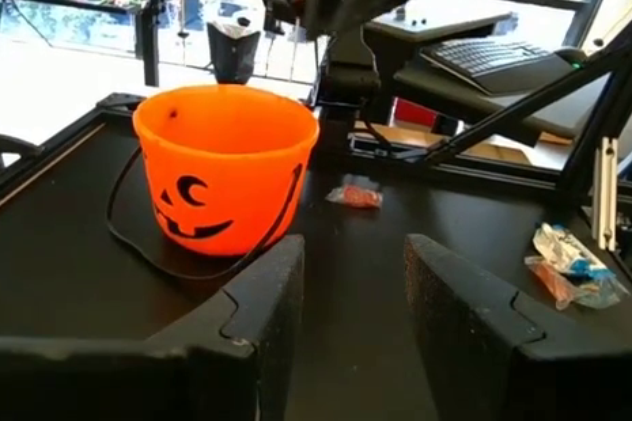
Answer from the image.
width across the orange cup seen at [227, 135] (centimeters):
14.6
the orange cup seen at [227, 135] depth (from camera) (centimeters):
51.7
